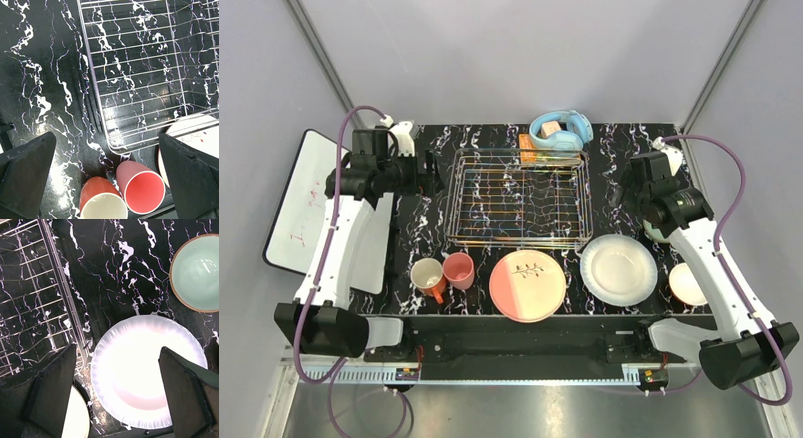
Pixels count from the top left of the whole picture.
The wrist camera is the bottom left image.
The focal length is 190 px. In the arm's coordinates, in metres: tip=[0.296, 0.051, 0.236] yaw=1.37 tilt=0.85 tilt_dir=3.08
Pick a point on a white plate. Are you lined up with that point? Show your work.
White plate: at (140, 372)
Going straight down, the gripper lands at: (132, 333)
Offset right in the picture ~ 0.012 m
Offset up in the picture ~ -0.079 m
Picture right, in the arm's axes = (cos(yaw), sin(yaw)) = (cos(1.37), sin(1.37)) = (0.199, 0.980)
Picture up, in the arm's axes = (-sin(yaw), cos(yaw)) = (-0.980, 0.199)
Move = offset right * picture right + offset up * picture up = 0.012 * (0.199, 0.980) + (-0.079) * (-0.980, 0.199) = (0.080, -0.004) m
New position = tip + move = (0.296, 0.051) + (0.080, -0.004) = (0.376, 0.047) m
Length of the move = sqrt(0.080**2 + (-0.004)**2) = 0.080 m
Lined up (within 0.02 m)? 0.080 >= 0.02, so no
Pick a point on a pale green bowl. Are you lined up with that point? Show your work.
Pale green bowl: at (210, 272)
Going straight down, the gripper lands at: (132, 333)
Offset right in the picture ~ 0.136 m
Offset up in the picture ~ 0.106 m
Picture right, in the arm's axes = (cos(yaw), sin(yaw)) = (cos(1.37), sin(1.37)) = (0.199, 0.980)
Picture up, in the arm's axes = (-sin(yaw), cos(yaw)) = (-0.980, 0.199)
Move = offset right * picture right + offset up * picture up = 0.136 * (0.199, 0.980) + 0.106 * (-0.980, 0.199) = (-0.077, 0.154) m
New position = tip + move = (0.296, 0.051) + (-0.077, 0.154) = (0.219, 0.205) m
Length of the move = sqrt((-0.077)**2 + 0.154**2) = 0.172 m
Lined up (within 0.02 m)? 0.172 >= 0.02, so no
